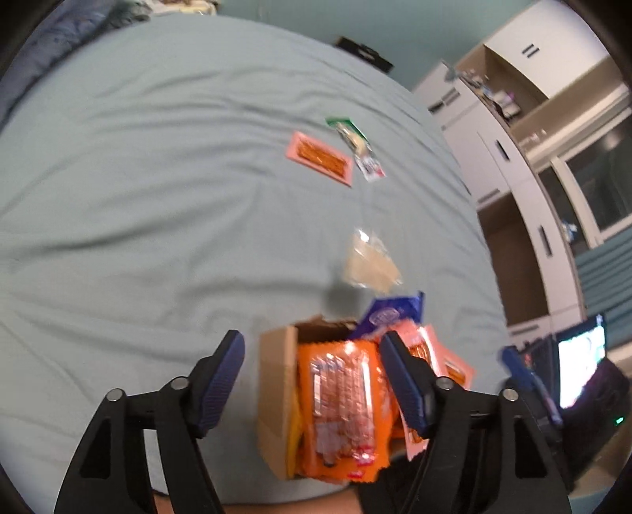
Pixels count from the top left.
The distance separating the green-ended packet at (355, 147) and the bed at (158, 166) is roughly 34 centimetres.
The vector from the surface at (180, 287) to the pink pretzel packet at (318, 157) has a length of 28 centimetres.
From the viewpoint of this photo, the bed at (158, 166) is 23 centimetres away.
The surface at (271, 304) and the surface at (479, 184) are 133 centimetres apart.
As the crow flies, the surface at (249, 303) to the surface at (454, 133) is 160 centimetres.
Measured from the camera, the green-ended packet at (355, 147) is 41 centimetres away.
